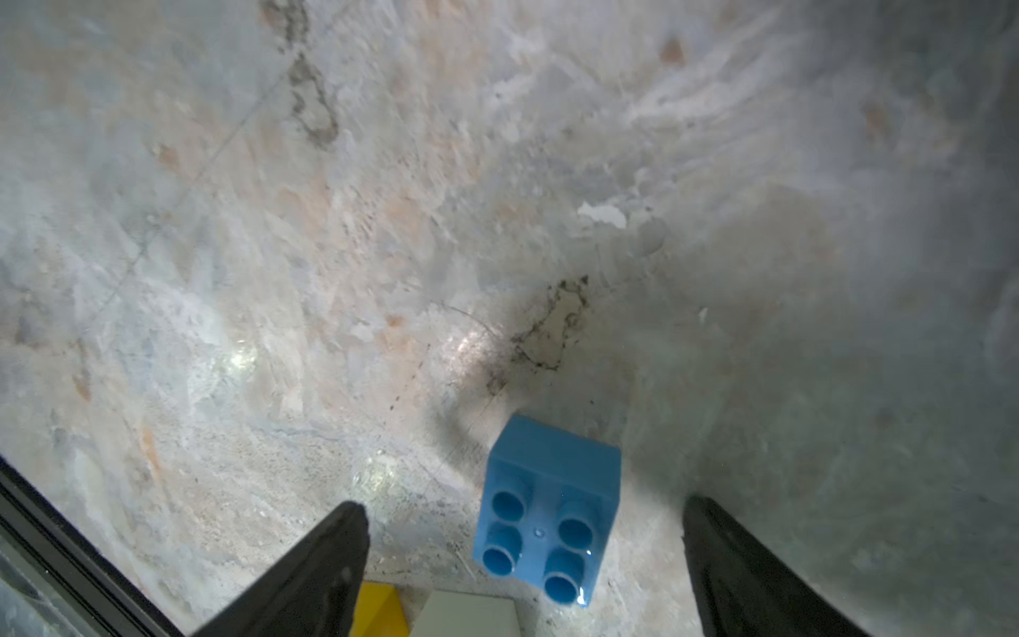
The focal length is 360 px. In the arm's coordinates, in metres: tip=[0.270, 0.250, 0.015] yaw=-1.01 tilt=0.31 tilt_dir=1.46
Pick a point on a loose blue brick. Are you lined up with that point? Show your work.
Loose blue brick: at (557, 457)
Spot straight below the gripper: (520, 519)
Error right in the picture ~ 0.009 m
Error up in the picture ~ 0.018 m
Picture right, in the arm's axes = (cos(yaw), sin(yaw)) = (cos(-1.01), sin(-1.01)) = (0.532, -0.847)
Picture up, in the arm's axes = (-sin(yaw), cos(yaw)) = (0.847, 0.532)
Move = error right * picture right + error up * picture up = 0.009 * (0.532, -0.847) + 0.018 * (0.847, 0.532) = (0.020, 0.002) m
Target = tip + move = (0.270, 0.250) + (0.020, 0.002) = (0.290, 0.252) m
Length of the move = sqrt(0.020**2 + 0.002**2) = 0.02010 m
Lined up (within 0.02 m)? 0.02010 >= 0.02, so no
